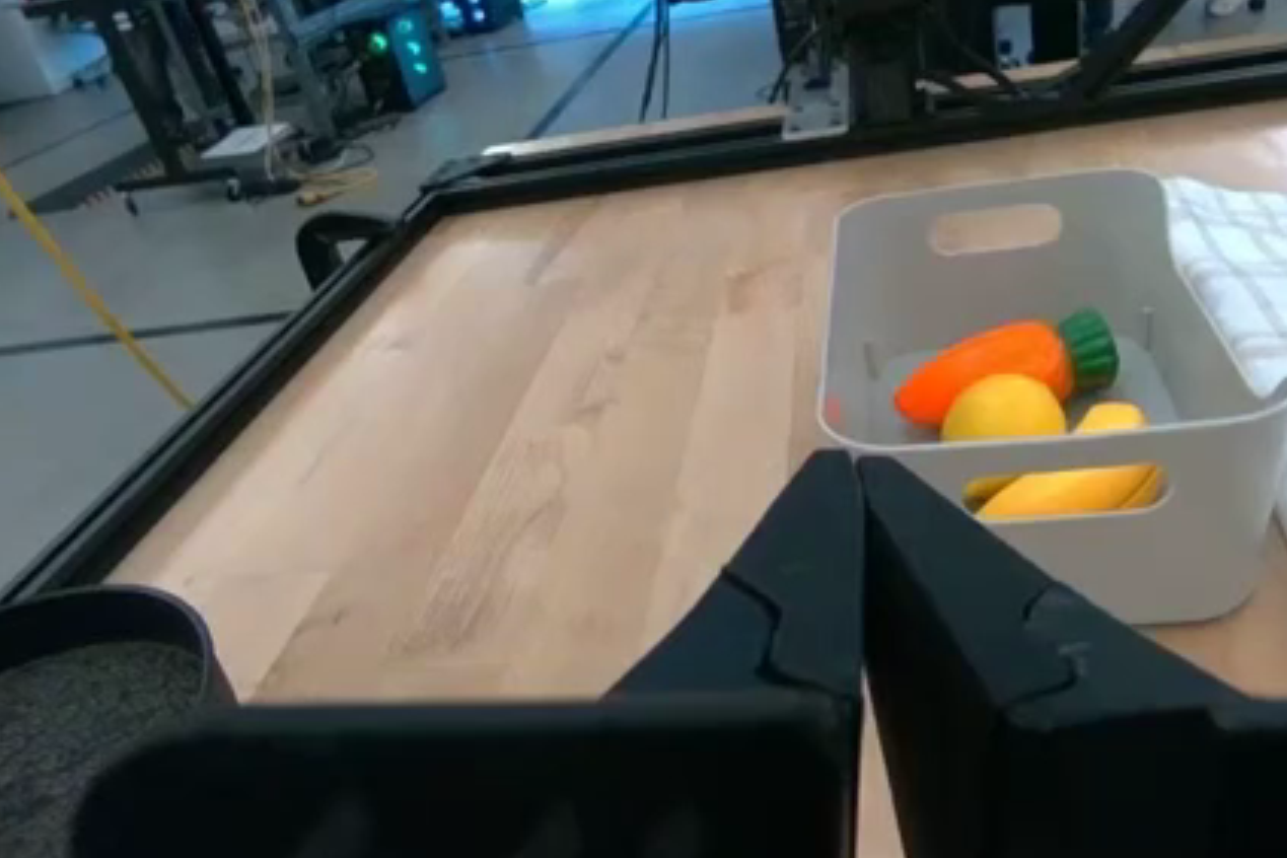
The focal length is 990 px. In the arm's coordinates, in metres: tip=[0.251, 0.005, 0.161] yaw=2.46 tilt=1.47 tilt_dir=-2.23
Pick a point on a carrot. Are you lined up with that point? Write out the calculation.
Carrot: at (978, 363)
Spot straight below the gripper: below the image
Error right in the image ≈ 0.049 m
Error up in the image ≈ 0.259 m
Image right, in the arm's axes = (cos(yaw), sin(yaw)) = (cos(2.46), sin(2.46)) = (-0.777, 0.630)
Image up, in the arm's axes = (-sin(yaw), cos(yaw)) = (-0.630, -0.777)
Move = error right * image right + error up * image up = 0.049 * (-0.777, 0.630) + 0.259 * (-0.630, -0.777) = (-0.201, -0.170) m
New position = tip + move = (0.251, 0.005) + (-0.201, -0.170) = (0.050, -0.165) m
Distance to move = sqrt((-0.201)^2 + (-0.170)^2) = 0.263 m
Lined up (within 0.02 m)? 0.263 >= 0.02, so no
